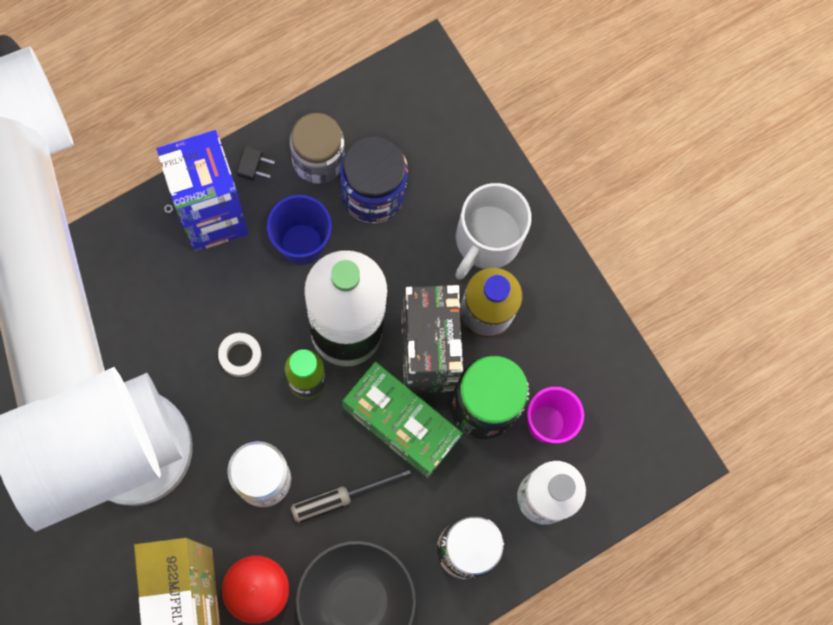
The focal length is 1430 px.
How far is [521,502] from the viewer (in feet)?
5.579

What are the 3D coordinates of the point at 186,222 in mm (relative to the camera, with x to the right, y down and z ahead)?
(-265, -103, 1640)

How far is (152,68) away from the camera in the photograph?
2.718 m

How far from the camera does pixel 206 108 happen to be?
8.881 ft

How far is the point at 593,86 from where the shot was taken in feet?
9.023

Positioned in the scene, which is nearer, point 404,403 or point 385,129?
point 404,403

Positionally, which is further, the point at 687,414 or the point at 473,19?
the point at 473,19

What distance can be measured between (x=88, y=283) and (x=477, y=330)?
483 mm

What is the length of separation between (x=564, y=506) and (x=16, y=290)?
0.666m

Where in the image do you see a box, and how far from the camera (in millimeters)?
(401, 419), 1673 millimeters

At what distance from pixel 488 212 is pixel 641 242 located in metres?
0.958

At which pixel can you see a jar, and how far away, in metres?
[488, 397], 1.602 metres

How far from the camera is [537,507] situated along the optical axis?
1618mm

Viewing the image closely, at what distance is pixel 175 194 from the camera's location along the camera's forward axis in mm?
1585

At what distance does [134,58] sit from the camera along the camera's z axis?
2.720m

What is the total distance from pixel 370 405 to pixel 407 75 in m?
0.444

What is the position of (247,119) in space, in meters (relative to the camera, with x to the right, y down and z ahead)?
(-0.320, -0.366, 2.706)

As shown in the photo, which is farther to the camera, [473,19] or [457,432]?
[473,19]

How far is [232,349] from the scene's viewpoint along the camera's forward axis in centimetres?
175.0
